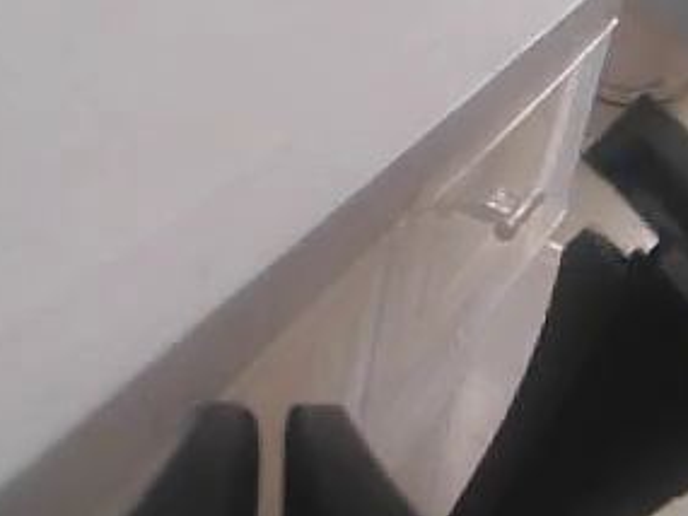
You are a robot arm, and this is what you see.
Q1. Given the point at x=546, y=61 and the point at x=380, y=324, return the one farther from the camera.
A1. the point at x=546, y=61

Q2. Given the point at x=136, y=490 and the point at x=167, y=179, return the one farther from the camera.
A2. the point at x=167, y=179

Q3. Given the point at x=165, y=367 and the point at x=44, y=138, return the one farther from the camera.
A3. the point at x=44, y=138

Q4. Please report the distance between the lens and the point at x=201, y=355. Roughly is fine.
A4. 179 millimetres

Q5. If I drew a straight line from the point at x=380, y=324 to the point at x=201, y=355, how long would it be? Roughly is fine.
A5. 92 millimetres

